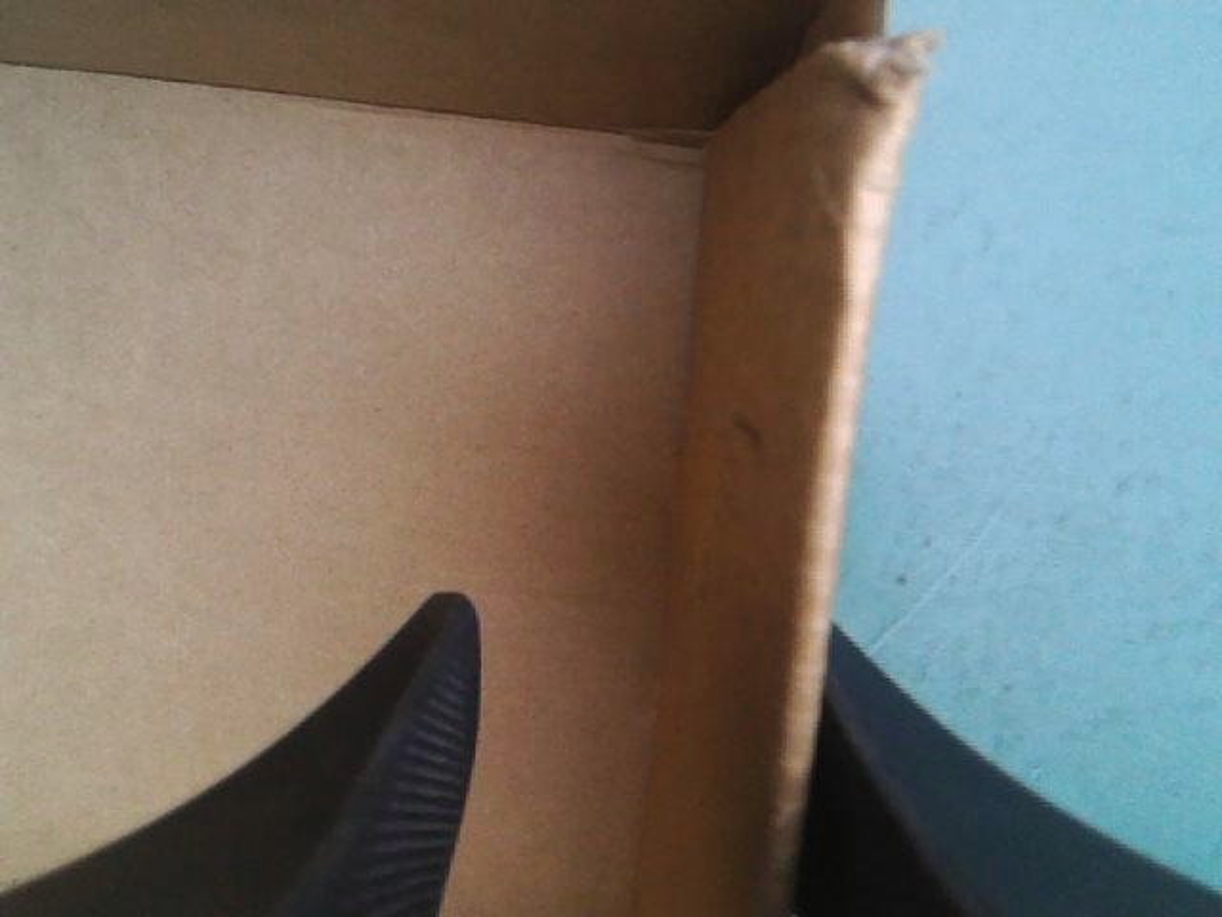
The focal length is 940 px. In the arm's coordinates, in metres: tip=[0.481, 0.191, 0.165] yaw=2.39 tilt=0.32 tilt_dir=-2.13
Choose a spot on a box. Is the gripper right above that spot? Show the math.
Box: pixel (409, 319)
Where the gripper would land: (635, 559)
Offset right in the image ≈ -0.045 m
Offset up in the image ≈ 0.047 m
Image right, in the arm's axes = (cos(yaw), sin(yaw)) = (cos(2.39), sin(2.39)) = (-0.731, 0.683)
Image up, in the arm's axes = (-sin(yaw), cos(yaw)) = (-0.683, -0.731)
Move = offset right × image right + offset up × image up = -0.045 × (-0.731, 0.683) + 0.047 × (-0.683, -0.731) = (0.001, -0.065) m
Target = tip + move = (0.481, 0.191) + (0.001, -0.065) = (0.482, 0.126) m
Distance to move = √(0.001² + (-0.065)²) = 0.065 m
Lined up (within 0.02 m)? 0.065 ≥ 0.02, so no
